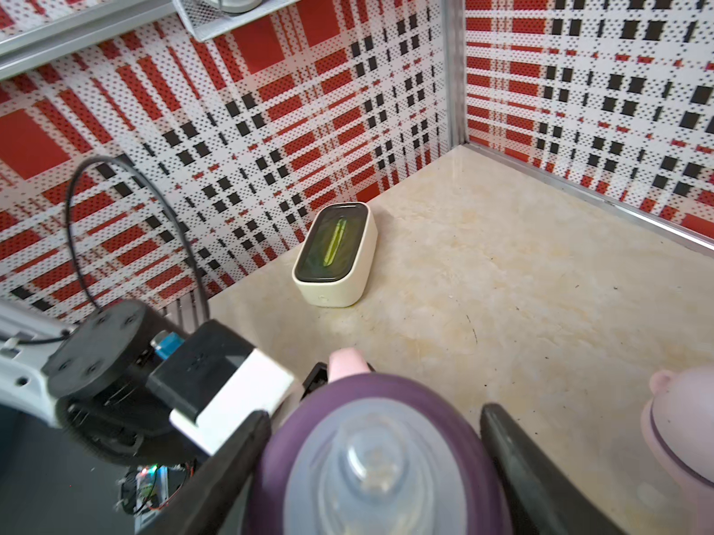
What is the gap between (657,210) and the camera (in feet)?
1.63

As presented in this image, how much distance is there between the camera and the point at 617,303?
1.336 feet

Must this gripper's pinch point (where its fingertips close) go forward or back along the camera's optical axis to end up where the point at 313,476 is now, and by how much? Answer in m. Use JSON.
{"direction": "back", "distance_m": 0.022}

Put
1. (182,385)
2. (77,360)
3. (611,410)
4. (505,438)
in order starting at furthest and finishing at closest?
1. (611,410)
2. (77,360)
3. (182,385)
4. (505,438)

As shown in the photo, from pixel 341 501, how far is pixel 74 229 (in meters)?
0.66

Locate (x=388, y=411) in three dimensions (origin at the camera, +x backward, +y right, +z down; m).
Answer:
(-0.076, 0.008, 0.034)

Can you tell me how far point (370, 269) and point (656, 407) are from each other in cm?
42.4

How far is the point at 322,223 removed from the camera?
590 millimetres

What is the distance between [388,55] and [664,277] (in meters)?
0.60

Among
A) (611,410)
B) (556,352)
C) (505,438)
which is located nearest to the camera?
(505,438)

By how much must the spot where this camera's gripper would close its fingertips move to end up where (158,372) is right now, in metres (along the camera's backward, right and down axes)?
(-0.018, -0.077, -0.014)

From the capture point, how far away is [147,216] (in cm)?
56.3

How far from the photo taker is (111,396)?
0.17 meters

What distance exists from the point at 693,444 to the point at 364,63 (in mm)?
675

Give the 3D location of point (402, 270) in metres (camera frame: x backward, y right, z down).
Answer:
(-0.554, 0.087, 0.005)

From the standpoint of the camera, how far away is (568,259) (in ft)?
1.54

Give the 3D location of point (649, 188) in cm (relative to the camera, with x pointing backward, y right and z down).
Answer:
(-49.4, 50.9, -12.8)

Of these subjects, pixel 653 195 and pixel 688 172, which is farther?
pixel 653 195

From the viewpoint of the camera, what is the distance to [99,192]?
20.08 inches

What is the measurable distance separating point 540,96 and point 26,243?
0.93 metres

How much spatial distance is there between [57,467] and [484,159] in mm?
957

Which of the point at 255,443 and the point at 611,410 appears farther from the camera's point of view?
the point at 611,410

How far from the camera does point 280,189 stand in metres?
0.66

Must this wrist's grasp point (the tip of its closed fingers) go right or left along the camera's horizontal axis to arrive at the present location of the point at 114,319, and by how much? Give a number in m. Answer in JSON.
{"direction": "left", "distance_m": 0.150}

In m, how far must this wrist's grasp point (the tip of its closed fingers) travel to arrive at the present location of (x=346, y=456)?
0.03

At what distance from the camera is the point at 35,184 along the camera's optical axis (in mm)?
470
